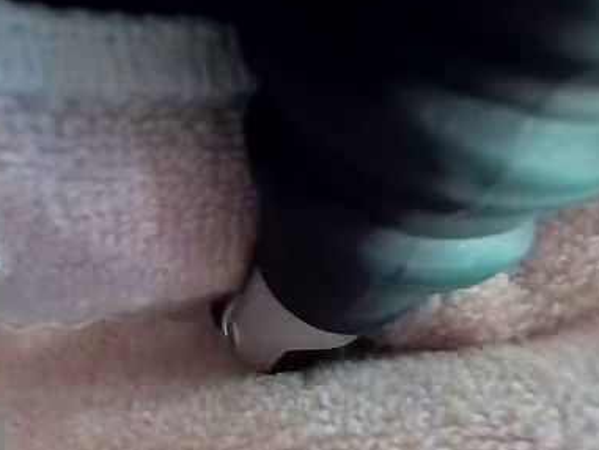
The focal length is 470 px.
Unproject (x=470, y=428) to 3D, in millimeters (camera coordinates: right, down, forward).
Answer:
(23, 27, 63)

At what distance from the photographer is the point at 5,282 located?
0.07 metres

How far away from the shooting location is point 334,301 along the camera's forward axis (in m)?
0.07

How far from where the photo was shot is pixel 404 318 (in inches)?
2.57

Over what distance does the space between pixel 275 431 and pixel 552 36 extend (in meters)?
0.06

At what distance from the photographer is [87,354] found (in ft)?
0.29

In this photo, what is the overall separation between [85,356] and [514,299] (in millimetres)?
76

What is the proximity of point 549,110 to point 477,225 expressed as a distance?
1.7cm

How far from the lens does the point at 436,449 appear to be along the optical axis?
6.5 centimetres

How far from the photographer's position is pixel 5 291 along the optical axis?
0.07 m

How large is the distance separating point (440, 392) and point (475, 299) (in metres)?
0.01

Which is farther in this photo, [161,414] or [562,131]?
[161,414]

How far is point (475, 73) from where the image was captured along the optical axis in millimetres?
65

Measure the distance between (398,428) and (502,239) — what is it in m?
0.03

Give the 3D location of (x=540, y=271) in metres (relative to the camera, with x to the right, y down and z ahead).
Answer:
(0.032, 0.006, 0.065)

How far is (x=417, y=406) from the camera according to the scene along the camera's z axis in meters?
0.06

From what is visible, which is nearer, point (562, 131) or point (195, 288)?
point (562, 131)

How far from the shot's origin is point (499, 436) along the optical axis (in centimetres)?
6.3

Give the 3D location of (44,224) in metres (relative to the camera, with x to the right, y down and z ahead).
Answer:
(-0.033, 0.000, 0.060)
